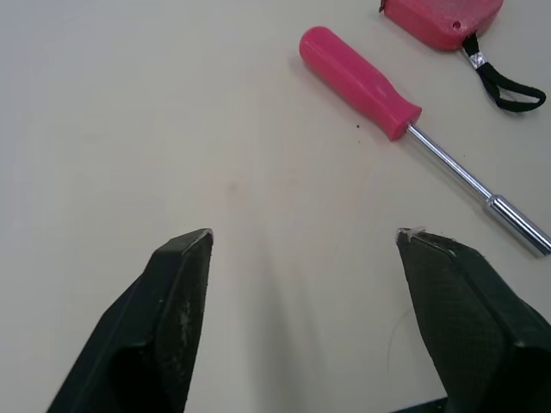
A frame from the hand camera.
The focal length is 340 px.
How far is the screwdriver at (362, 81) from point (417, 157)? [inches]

Around 2.1 inches

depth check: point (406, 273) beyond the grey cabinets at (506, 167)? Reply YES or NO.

No grey cabinets in view

